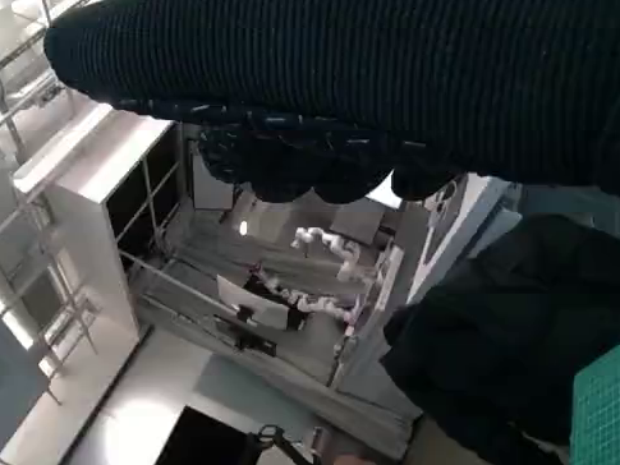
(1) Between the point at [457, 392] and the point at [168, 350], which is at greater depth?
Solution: point at [168, 350]
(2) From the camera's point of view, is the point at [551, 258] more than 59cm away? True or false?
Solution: True.
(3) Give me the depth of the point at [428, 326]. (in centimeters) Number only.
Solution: 135
